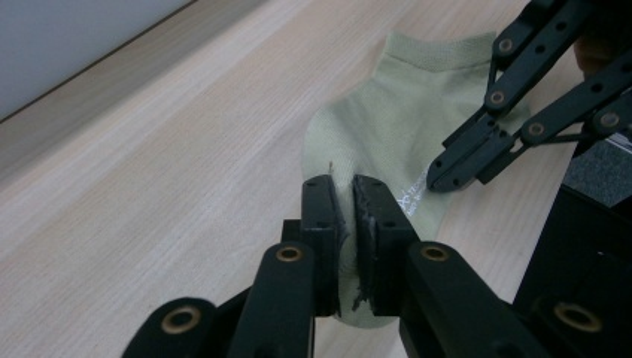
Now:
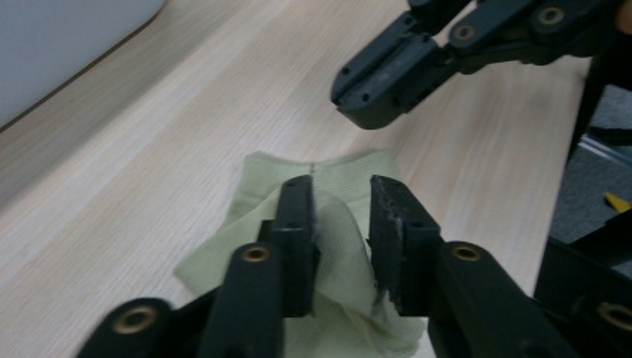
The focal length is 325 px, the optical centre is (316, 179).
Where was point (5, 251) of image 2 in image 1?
[184, 83]
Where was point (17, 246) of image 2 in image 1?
[191, 82]
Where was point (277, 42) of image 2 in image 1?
out of view
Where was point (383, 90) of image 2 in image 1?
moved
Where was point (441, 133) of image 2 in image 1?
hidden
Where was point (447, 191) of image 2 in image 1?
hidden
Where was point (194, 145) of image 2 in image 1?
[309, 35]
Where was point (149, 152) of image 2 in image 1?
[277, 36]
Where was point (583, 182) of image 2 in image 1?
[621, 183]
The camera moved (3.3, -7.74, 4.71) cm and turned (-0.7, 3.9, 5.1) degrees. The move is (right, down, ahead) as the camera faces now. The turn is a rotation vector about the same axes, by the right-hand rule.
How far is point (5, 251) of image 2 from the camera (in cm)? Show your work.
Match in image 1: (184, 83)
Lens distortion: small
Corrected for the turn = (184, 83) rotated by (0.7, -3.9, -5.1) degrees = (148, 89)
Parallax in y = 89 - 251 = -162 px
Pixels from centre = 89 - 179 = -90 px
Depth = (focal length * move down - pixels from centre * move ahead) / parallax = (325 * (-7.74) - (-90) * 4.71) / (-162) = (-2515.5 - (-423.9)) / (-162) = -2091.6 / (-162) = 12.9 cm
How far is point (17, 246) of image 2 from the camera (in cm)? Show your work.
Match in image 1: (191, 82)
Lens distortion: small
Corrected for the turn = (191, 82) rotated by (0.7, -3.9, -5.1) degrees = (156, 88)
Parallax in y = 88 - 246 = -158 px
Pixels from centre = 88 - 179 = -91 px
Depth = (focal length * move down - pixels from centre * move ahead) / parallax = (325 * (-7.74) - (-91) * 4.71) / (-158) = (-2515.5 - (-428.61)) / (-158) = -2086.89 / (-158) = 13.2 cm
